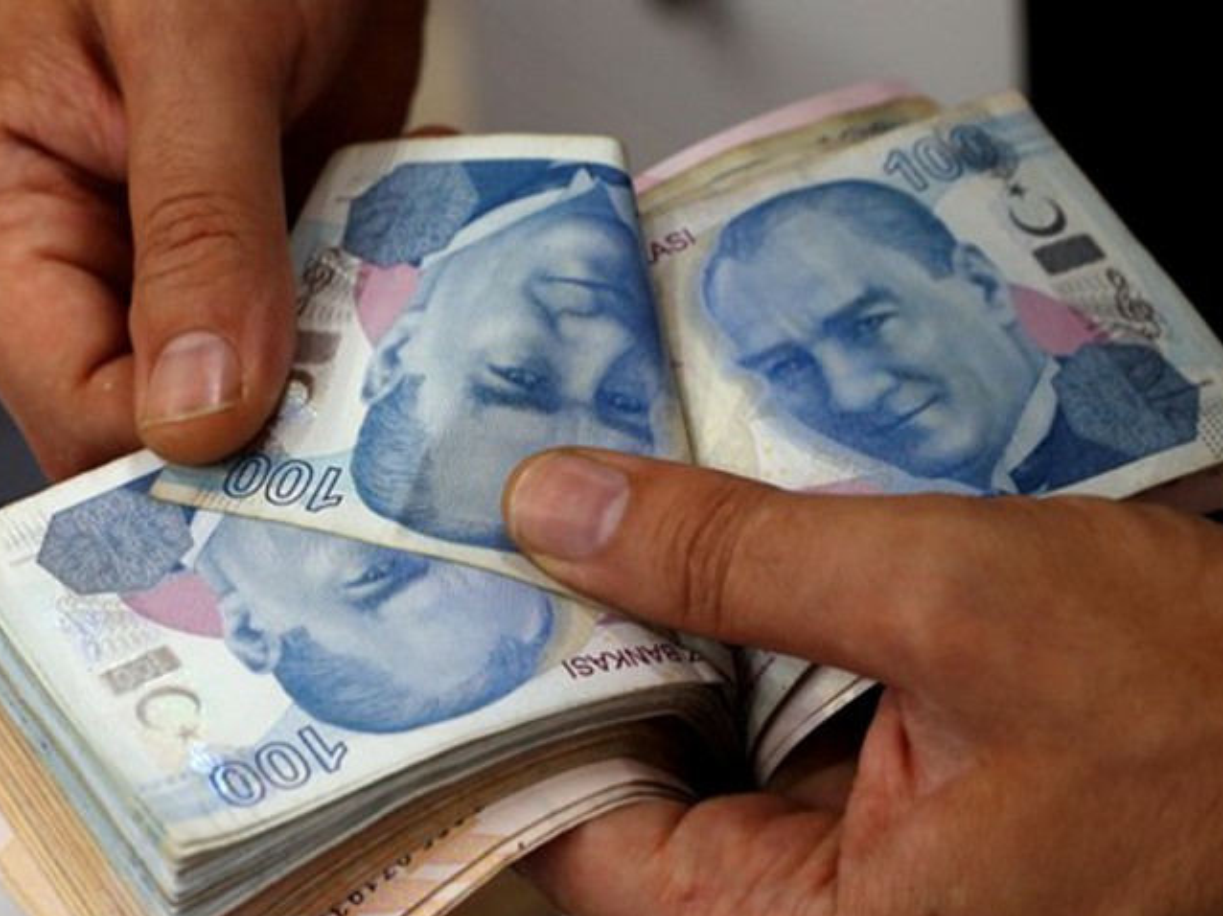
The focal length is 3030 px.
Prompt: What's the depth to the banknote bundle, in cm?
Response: about 42.4cm

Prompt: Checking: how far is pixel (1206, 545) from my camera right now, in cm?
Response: about 38.6cm

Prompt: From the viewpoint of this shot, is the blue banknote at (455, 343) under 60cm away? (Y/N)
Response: Y

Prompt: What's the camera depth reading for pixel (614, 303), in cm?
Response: about 44.8cm

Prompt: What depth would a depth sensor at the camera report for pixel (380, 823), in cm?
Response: about 40.3cm

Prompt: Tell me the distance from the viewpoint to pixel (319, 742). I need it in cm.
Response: about 40.1cm

